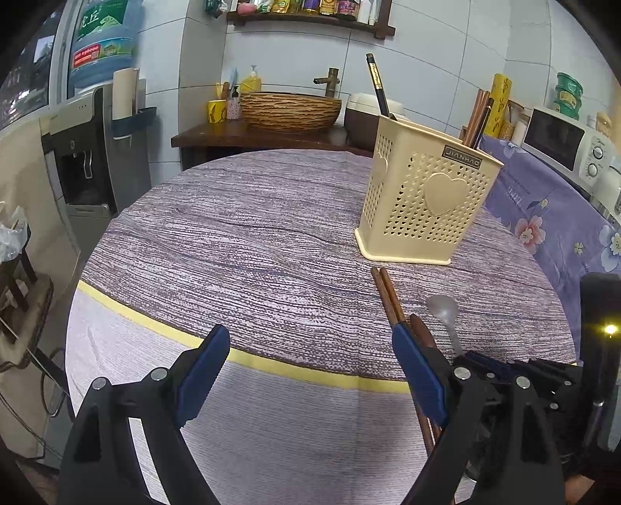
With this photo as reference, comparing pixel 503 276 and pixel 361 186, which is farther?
pixel 361 186

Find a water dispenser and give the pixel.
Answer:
(82,155)

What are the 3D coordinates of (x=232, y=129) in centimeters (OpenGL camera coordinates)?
(-28.8, 48.1, -74.8)

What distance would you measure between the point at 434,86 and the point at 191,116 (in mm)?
1158

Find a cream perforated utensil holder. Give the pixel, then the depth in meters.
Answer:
(423, 194), 0.214 meters

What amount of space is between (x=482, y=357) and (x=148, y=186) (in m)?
1.145

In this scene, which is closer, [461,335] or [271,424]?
[271,424]

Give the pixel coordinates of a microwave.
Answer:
(563, 143)

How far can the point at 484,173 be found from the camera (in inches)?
7.59

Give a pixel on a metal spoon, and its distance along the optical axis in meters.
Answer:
[443, 307], 0.225 meters

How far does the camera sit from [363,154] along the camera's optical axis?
690mm

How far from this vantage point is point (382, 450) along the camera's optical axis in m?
0.120

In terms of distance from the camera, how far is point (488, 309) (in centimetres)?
23.2

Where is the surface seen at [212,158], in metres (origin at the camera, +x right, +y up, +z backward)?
(-0.357, 0.370, -0.755)

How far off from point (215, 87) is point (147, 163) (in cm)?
48.8

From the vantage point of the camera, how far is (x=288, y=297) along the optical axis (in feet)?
0.703

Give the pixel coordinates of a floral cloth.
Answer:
(543, 202)

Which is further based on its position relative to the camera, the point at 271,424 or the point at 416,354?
the point at 271,424

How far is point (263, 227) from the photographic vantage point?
0.288 meters

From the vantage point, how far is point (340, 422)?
13.6 cm

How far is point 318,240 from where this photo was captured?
0.282 meters

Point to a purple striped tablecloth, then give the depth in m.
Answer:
(252,241), 0.261 m

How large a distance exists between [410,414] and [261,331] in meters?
0.136
